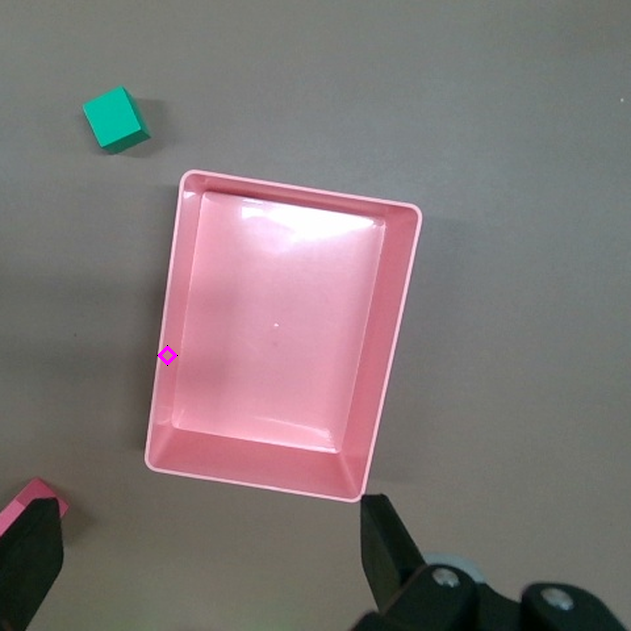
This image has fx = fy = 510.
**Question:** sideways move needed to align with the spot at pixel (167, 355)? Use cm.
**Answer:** 7.1 to the left

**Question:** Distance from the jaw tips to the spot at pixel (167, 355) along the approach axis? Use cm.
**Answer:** 40.0

